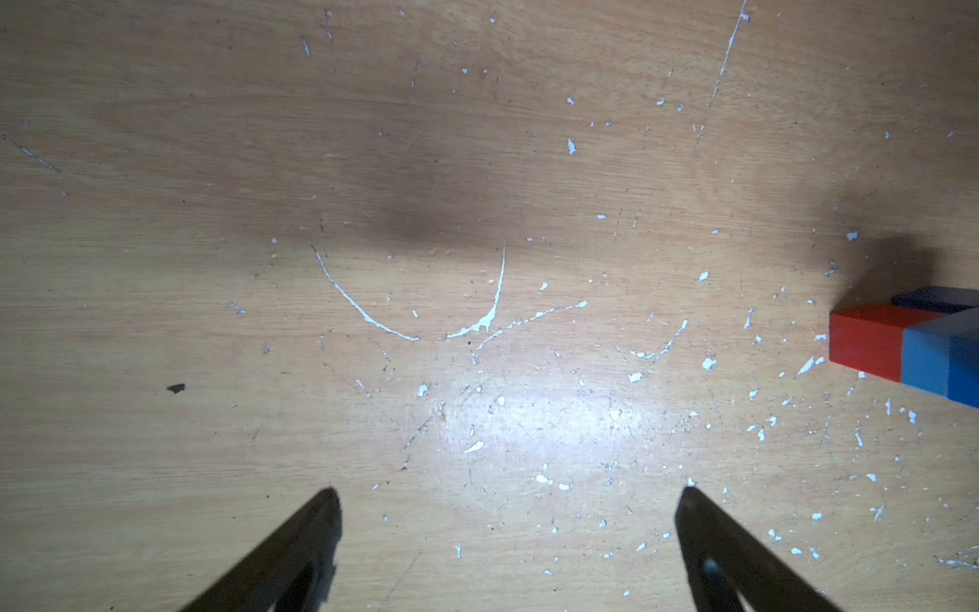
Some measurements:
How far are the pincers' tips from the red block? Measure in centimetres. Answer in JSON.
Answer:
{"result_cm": 26.0}
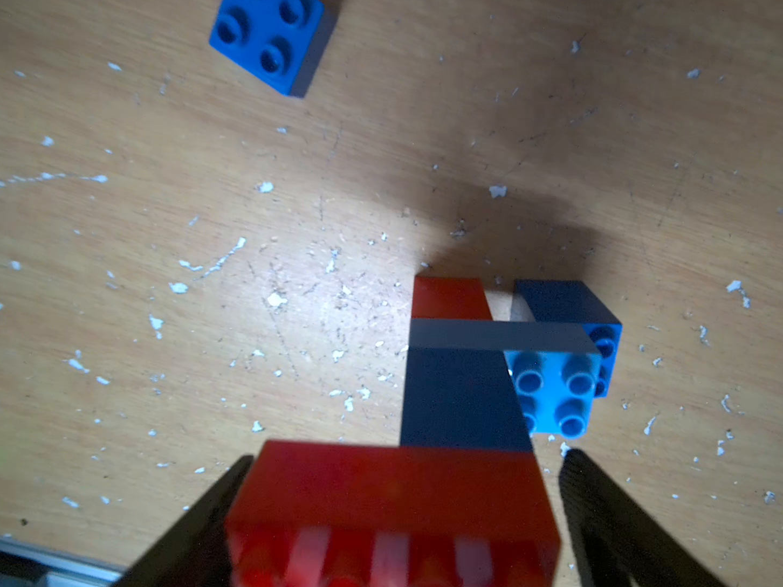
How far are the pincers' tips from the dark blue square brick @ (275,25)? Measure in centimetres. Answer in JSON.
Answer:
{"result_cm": 13.9}
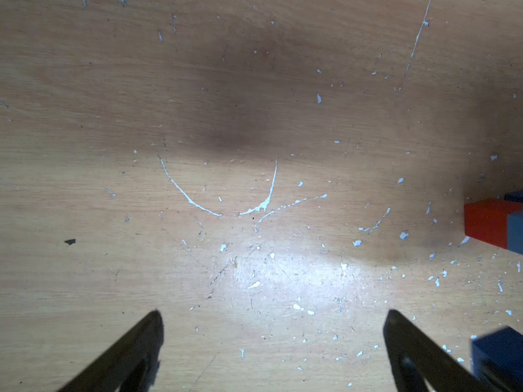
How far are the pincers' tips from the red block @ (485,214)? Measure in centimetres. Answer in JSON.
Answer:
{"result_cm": 24.7}
